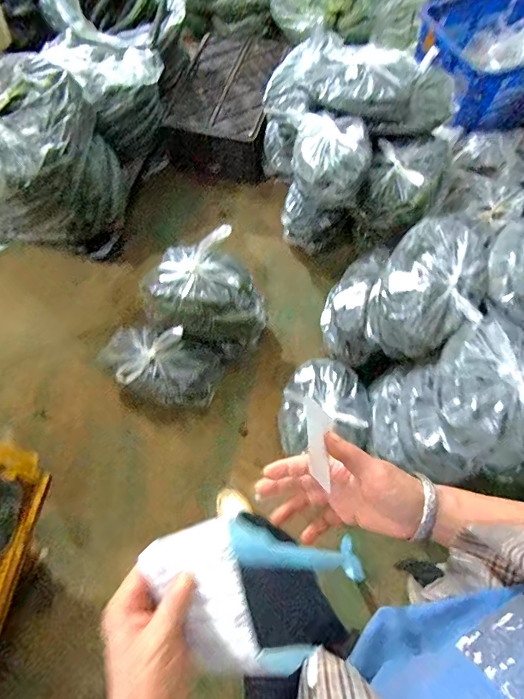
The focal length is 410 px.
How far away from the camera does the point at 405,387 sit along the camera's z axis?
106.6cm

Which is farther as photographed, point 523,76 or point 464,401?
point 523,76

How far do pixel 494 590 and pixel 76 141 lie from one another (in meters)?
1.383

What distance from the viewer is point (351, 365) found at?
1326 mm

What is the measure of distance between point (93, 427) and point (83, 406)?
0.331 ft

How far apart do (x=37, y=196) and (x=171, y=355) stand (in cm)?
59.9

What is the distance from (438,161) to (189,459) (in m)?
1.224

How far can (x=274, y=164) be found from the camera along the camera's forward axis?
5.166 ft

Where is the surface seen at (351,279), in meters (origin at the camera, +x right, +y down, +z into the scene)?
(0.286, -0.225, 1.300)

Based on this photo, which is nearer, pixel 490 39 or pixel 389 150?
pixel 389 150

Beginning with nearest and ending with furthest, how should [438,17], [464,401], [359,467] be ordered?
1. [359,467]
2. [464,401]
3. [438,17]

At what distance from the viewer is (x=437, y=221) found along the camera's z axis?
1.077 m

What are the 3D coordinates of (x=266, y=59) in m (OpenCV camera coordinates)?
(0.016, -1.149, 1.611)

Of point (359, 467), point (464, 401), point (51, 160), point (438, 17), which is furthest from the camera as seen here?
point (438, 17)

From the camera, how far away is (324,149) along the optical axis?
117.4cm

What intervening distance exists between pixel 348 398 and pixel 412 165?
726 millimetres

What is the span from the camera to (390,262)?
3.542ft

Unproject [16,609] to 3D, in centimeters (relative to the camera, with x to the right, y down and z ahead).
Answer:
(-64.3, 68.1, 106.5)

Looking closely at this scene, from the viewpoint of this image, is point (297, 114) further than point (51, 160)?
Yes

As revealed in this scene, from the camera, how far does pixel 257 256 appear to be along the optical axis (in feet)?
5.244

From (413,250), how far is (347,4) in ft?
4.937

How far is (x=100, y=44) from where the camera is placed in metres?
1.432

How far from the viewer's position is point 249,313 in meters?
1.227
